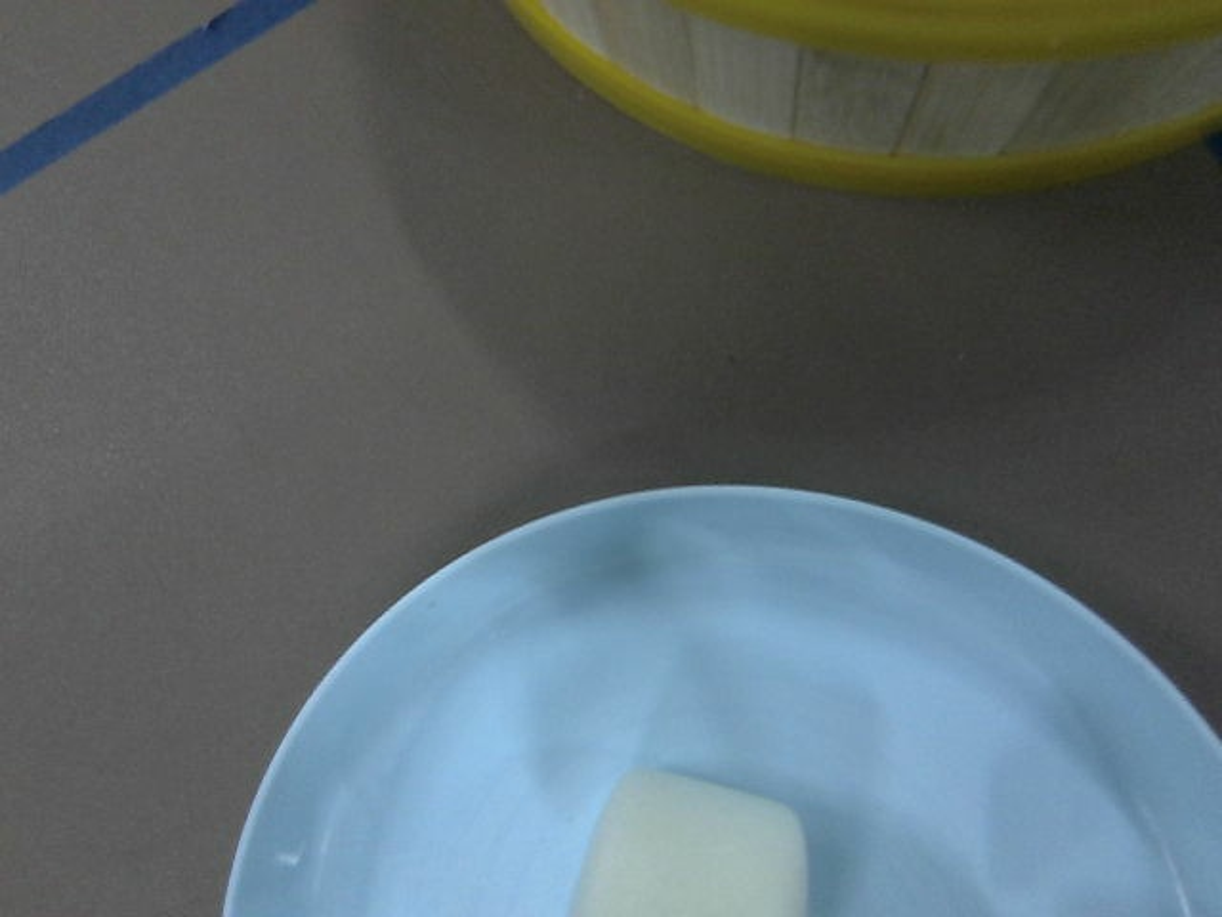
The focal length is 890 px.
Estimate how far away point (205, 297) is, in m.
0.192
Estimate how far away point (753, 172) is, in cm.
17.5
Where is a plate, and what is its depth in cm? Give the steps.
Location: (833, 658)
Opposite edges: (308, 702), (1186, 702)
Size in the image = 1186 - 308 = 878 px
Physical size ~ 14.6 cm
Depth = focal length * physical size / size in the image = 890 * 14.6 / 878 = 14.8 cm
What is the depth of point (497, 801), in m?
0.171
